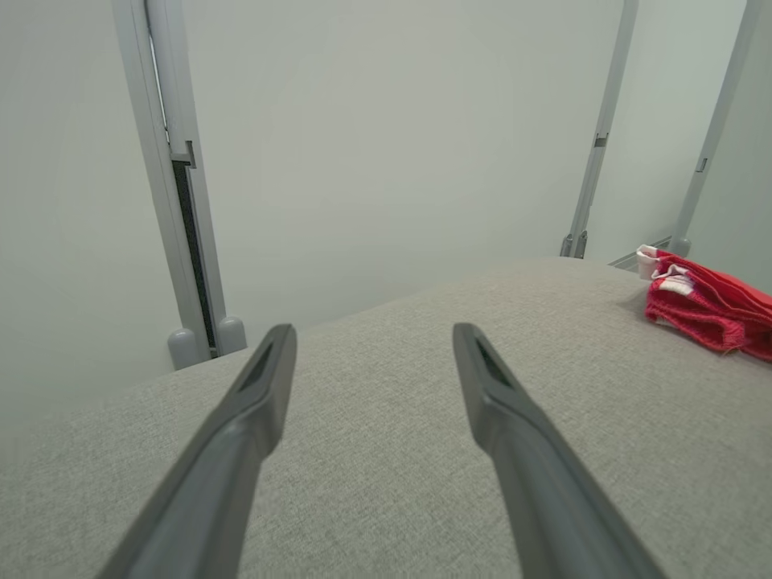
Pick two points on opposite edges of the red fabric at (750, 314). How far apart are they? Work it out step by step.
Physical size ~ 5.0 cm
Edges: (739, 349), (759, 291)
Size in the image = sqrt((759 - 739)**2 + (349 - 291)**2) = 61 px
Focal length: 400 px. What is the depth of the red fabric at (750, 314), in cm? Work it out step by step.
Distance from the camera = focal length * physical size / size in the image = 400 * 5.0 / 61 = 32.8 cm
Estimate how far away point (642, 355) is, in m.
0.325
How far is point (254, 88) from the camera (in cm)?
51.9
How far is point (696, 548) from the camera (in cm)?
17.7
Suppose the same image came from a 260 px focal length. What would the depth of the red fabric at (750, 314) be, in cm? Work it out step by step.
Distance from the camera = focal length * physical size / size in the image = 260 * 5.0 / 61 = 21.3 cm
